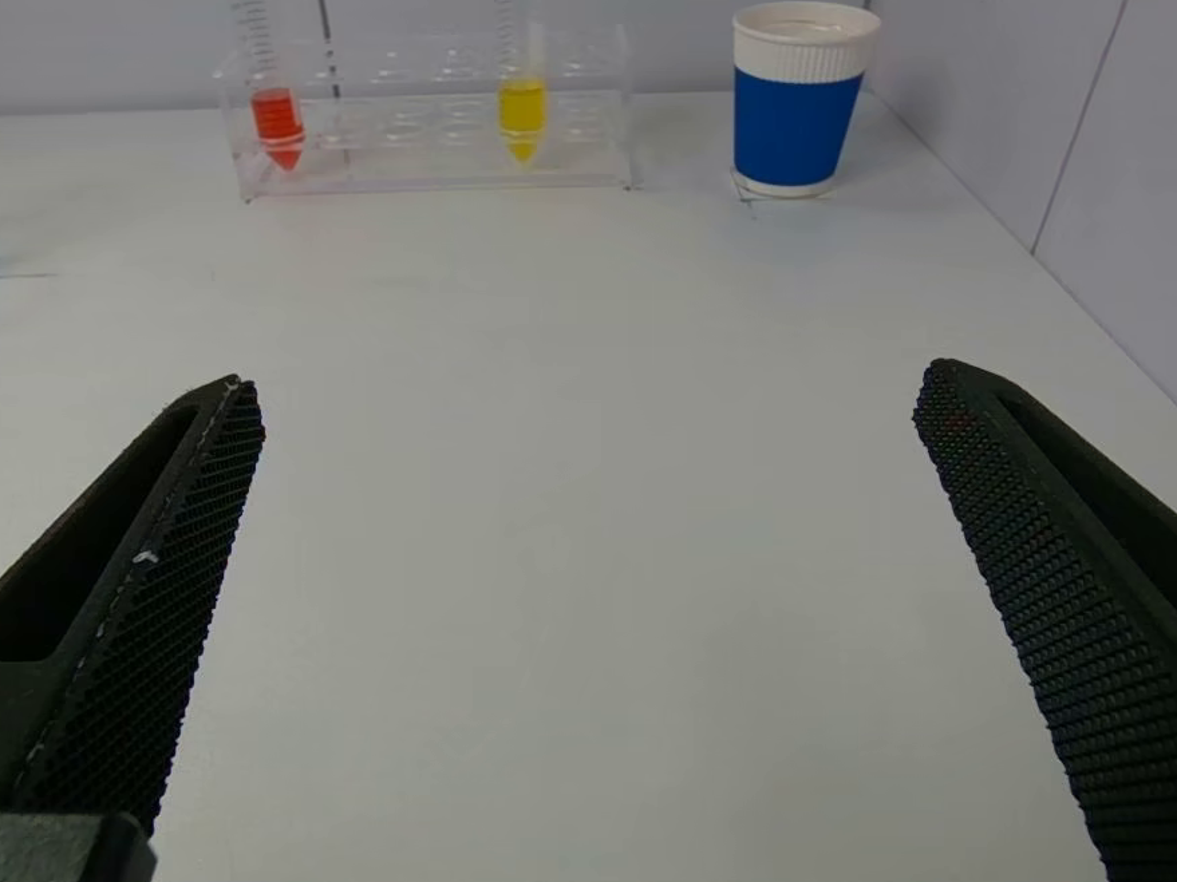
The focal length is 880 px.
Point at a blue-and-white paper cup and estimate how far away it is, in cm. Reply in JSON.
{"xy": [804, 40], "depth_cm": 44.0}
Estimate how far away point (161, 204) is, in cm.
52.6
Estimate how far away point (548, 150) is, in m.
0.532
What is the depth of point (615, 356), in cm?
38.1
